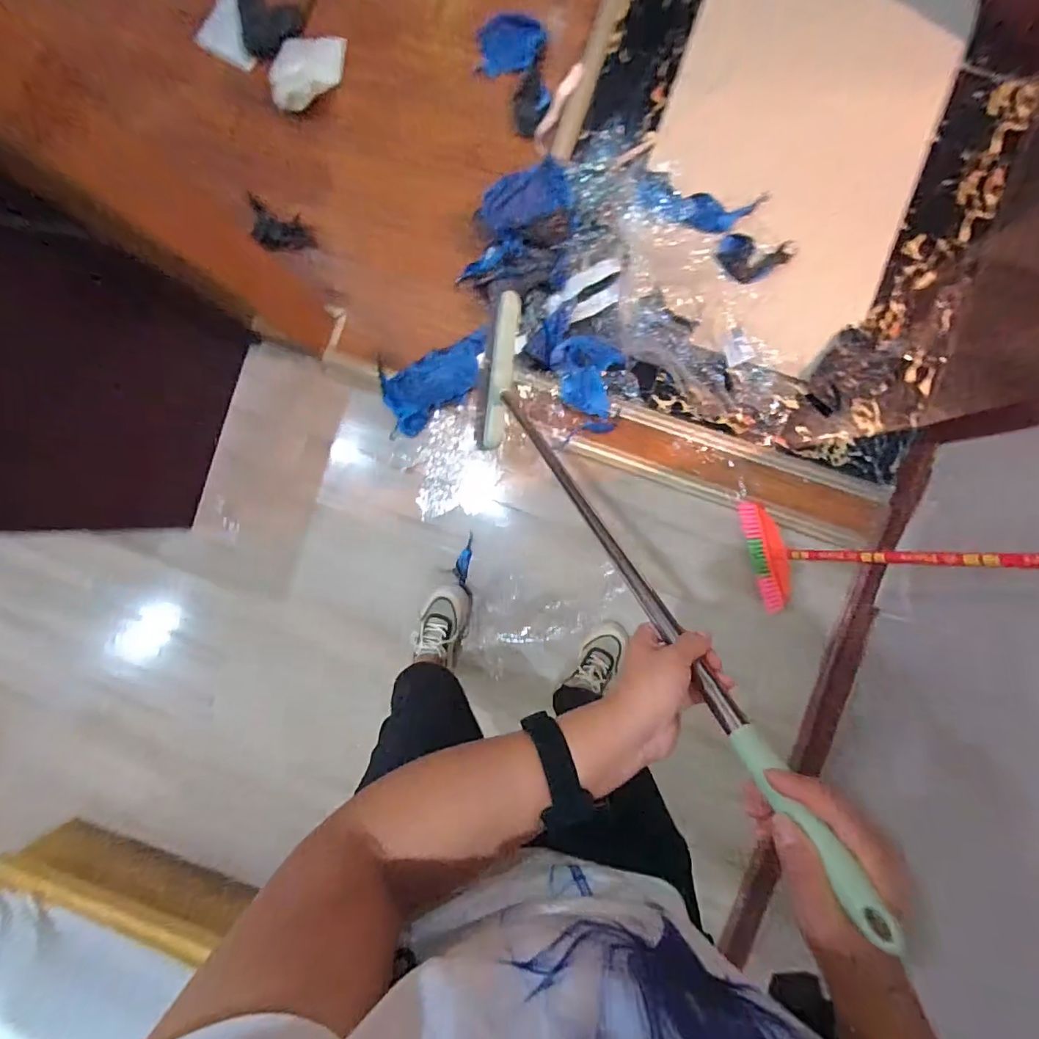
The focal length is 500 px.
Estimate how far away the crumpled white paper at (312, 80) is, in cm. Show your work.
Edges: (268, 75), (343, 75)
Real size ≈ 17.7 cm
Size in pixels = 343 - 268 = 75 px
Depth = focal length × real size / size in pixels = 500 × 17.7 / 75 = 118.0 cm
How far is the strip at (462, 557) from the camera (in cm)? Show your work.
Edges: (471, 534), (460, 586)
Real size ≈ 12.5 cm
Size in pixels = √((471 - 460)² + (586 - 534)²) = 53 px
Depth = focal length × real size / size in pixels = 500 × 12.5 / 53 = 117.9 cm
